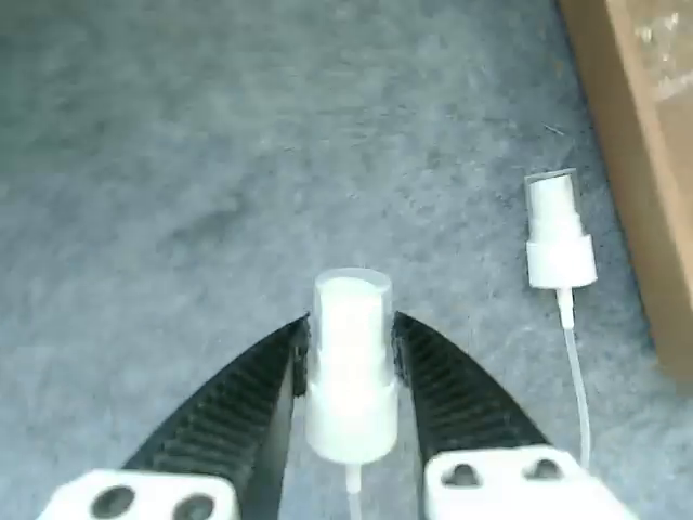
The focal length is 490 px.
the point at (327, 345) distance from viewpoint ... 125 mm
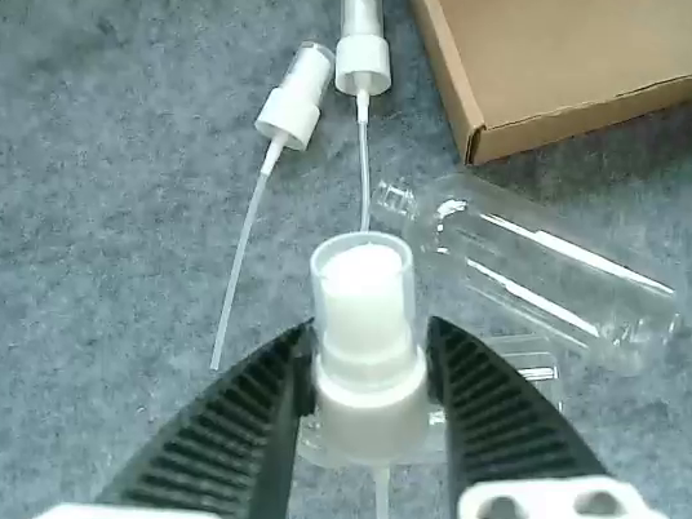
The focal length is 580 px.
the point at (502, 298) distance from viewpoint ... 228 mm
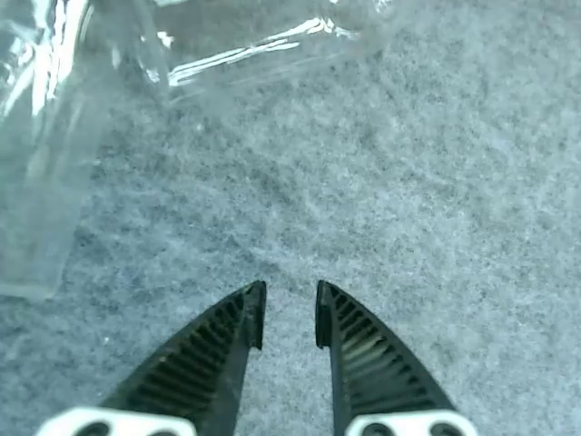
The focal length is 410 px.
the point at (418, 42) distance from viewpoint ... 174 mm
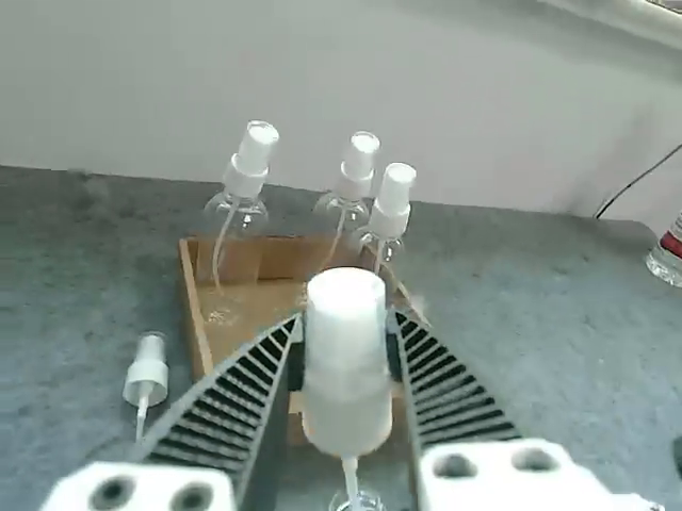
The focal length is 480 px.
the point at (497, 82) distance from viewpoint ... 505 mm
